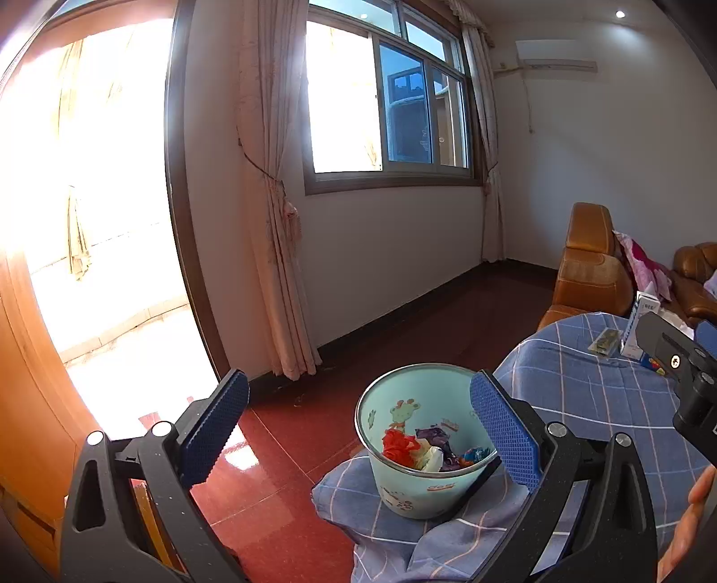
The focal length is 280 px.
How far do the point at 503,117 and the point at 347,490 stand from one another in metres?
3.034

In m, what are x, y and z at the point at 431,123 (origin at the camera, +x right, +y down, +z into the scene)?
(0.521, -1.234, 1.670)

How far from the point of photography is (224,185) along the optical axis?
860 mm

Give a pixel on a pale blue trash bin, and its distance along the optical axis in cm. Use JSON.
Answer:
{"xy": [421, 489], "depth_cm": 28.1}

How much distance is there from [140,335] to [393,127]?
2.455 meters

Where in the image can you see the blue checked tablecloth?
(596,399)

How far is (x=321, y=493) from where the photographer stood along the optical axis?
43.1cm

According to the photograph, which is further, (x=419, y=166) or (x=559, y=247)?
(x=559, y=247)

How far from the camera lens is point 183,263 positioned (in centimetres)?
84.7

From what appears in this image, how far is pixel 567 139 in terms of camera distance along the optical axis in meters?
1.686

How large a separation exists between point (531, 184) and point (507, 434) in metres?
2.814

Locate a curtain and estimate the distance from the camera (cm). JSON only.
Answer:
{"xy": [274, 224], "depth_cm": 93.7}

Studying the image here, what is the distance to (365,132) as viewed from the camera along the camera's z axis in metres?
1.327

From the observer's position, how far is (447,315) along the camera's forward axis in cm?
187.3

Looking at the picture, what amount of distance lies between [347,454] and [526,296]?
195.6cm

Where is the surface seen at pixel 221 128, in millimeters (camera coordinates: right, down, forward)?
(-497, -601, 774)

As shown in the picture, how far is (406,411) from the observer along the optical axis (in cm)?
46.8

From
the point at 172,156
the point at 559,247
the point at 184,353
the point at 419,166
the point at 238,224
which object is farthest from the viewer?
the point at 559,247

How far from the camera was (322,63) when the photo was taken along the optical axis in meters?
1.022

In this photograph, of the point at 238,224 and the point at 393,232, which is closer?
the point at 238,224
